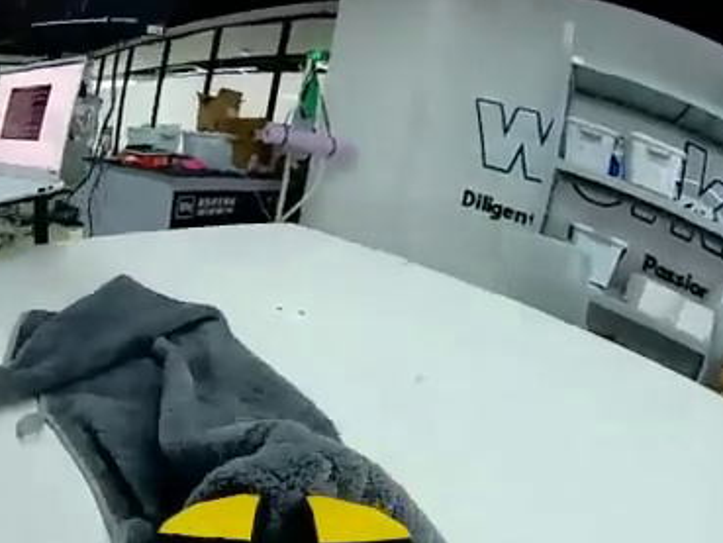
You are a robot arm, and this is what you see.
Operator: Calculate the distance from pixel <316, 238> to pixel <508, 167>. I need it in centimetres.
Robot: 170.4 cm
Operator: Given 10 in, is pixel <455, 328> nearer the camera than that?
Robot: no
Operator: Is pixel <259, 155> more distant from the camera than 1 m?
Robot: yes
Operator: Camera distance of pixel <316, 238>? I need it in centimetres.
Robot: 118.8 cm
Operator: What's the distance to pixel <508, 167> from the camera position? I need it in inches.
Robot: 94.9 in
